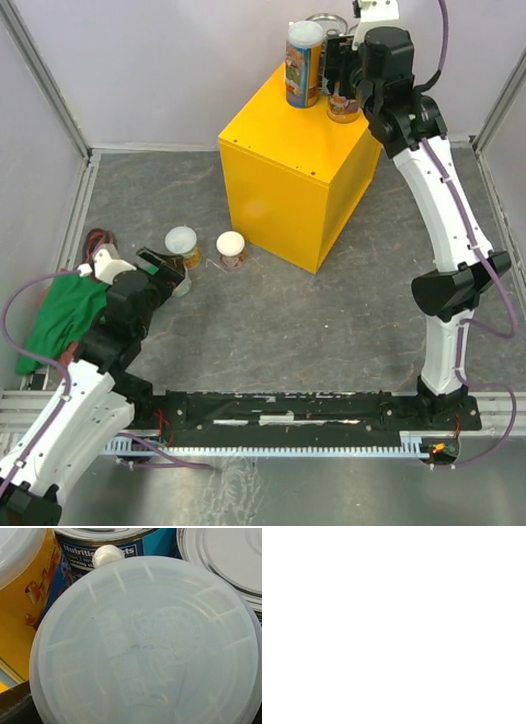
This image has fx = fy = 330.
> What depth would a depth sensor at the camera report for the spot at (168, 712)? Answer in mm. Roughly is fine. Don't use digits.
eighty-two millimetres
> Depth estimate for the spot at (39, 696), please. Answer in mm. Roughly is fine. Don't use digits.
eighty-eight millimetres
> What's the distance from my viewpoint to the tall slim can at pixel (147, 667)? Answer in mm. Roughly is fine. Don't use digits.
eighty-six millimetres
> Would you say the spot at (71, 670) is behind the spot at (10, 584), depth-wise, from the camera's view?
no
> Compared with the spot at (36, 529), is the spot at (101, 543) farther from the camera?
yes
